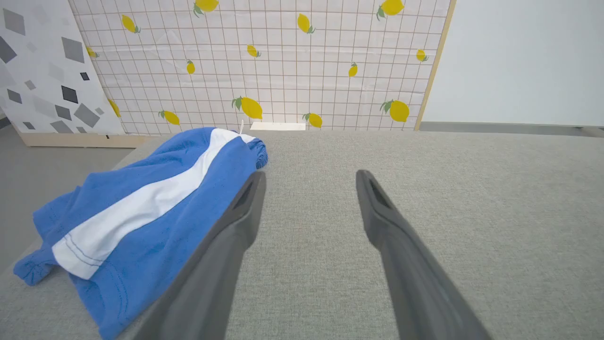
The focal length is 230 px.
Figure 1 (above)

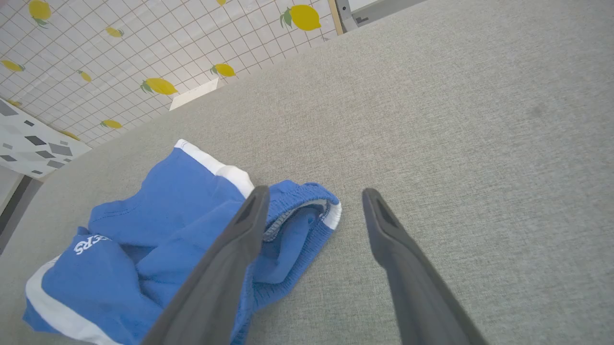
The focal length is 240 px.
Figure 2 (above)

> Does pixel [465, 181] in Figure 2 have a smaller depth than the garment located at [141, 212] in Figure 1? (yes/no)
yes
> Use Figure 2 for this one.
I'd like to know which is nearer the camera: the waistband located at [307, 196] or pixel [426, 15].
waistband located at [307, 196]
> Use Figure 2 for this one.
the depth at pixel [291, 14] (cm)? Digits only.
72.8
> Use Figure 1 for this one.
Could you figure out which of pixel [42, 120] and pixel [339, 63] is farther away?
pixel [42, 120]
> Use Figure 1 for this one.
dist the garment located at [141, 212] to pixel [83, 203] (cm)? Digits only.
4.6
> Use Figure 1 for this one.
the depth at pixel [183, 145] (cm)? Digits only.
29.2
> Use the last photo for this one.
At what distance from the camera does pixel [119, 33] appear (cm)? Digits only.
72.1
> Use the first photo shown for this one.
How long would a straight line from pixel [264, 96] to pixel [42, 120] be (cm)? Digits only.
103.2
